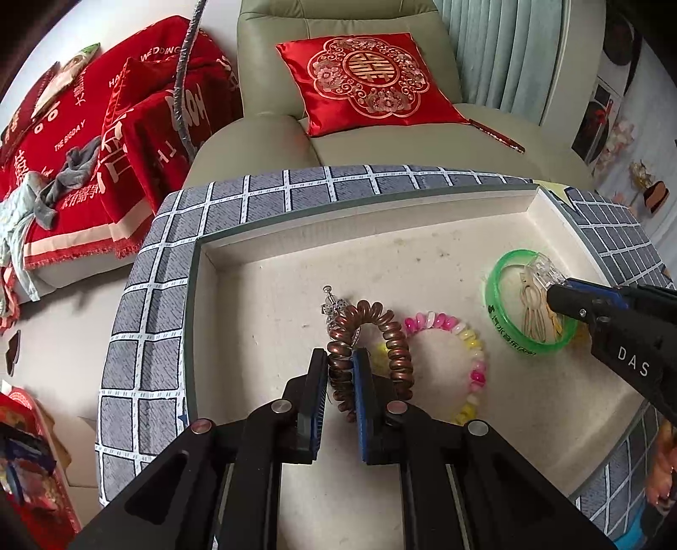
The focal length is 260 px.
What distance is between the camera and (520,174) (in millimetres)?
397

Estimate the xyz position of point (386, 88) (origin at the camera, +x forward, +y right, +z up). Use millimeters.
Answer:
(484, 107, 481)

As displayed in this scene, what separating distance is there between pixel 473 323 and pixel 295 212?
129mm

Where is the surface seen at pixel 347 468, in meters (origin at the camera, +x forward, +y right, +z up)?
(0.105, 0.003, -0.087)

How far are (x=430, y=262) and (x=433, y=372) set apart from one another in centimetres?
7.6

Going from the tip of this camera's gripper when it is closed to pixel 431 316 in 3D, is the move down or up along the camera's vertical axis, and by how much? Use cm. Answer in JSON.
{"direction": "up", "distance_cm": 1.9}

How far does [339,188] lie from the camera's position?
0.221 meters

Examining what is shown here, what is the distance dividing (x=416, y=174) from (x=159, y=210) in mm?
266

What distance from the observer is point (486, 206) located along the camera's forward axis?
0.187 meters

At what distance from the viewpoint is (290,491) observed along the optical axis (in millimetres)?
98

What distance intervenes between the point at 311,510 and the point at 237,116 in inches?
48.69

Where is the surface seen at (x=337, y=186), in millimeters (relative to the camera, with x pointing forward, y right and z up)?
(222, -4, 92)

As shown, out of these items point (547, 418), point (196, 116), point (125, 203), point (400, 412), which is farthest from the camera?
point (196, 116)

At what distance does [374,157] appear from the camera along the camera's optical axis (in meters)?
0.438

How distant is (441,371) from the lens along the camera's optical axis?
129mm

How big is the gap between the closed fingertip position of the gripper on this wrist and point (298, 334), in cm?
2.9

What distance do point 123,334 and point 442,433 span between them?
0.207m

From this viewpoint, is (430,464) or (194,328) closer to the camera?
(430,464)

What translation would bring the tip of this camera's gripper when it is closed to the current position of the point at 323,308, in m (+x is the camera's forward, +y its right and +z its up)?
(0.019, -0.010, 0.024)

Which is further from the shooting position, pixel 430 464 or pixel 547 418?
pixel 547 418

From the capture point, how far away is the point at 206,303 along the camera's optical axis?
0.138 metres

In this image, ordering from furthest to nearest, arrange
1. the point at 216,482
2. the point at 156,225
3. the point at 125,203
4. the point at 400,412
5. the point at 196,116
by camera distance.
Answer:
the point at 196,116 > the point at 125,203 > the point at 156,225 > the point at 400,412 > the point at 216,482

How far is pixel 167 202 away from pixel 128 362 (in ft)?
0.569

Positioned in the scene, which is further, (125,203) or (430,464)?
(125,203)

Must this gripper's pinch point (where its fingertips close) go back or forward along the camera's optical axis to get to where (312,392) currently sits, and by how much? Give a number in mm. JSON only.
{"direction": "back", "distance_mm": 42}

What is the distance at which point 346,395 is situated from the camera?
11.6 cm

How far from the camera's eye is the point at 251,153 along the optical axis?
0.371 m
